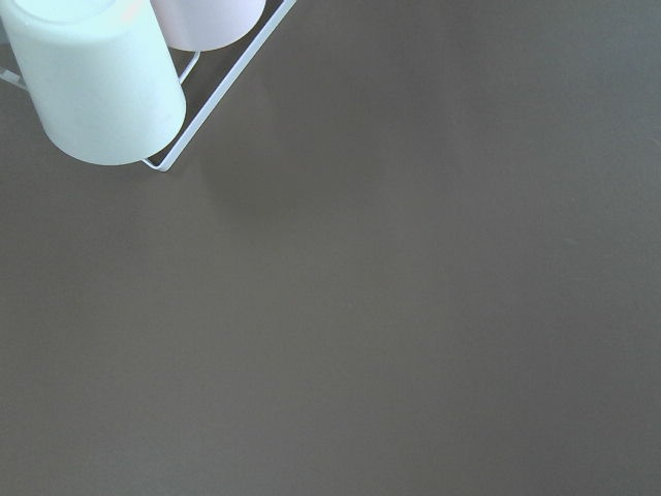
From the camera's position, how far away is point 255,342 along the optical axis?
355mm

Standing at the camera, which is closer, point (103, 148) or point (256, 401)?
point (103, 148)

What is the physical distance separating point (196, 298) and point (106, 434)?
4.90 inches

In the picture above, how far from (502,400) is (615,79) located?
0.243 metres

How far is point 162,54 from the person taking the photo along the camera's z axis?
233mm

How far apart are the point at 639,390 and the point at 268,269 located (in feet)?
0.929

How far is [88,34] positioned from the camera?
0.196 metres

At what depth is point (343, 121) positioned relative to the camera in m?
0.347

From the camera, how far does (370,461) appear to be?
1.161 feet

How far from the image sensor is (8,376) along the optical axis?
362 millimetres

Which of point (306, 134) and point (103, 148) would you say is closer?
point (103, 148)

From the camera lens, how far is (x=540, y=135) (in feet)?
1.122

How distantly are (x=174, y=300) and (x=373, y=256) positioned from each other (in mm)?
151

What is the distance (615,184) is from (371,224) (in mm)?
175

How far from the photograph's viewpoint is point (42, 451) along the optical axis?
36.3 centimetres

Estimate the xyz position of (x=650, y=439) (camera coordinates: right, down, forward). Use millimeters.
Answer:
(232, 137, 346)

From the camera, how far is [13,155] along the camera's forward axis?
0.357 meters

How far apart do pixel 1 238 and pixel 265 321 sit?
0.209 meters

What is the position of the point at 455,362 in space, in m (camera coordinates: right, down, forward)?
(0.091, 0.081, 0.350)

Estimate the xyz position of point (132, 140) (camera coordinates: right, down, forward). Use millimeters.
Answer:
(-102, -57, 248)

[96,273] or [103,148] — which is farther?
[96,273]
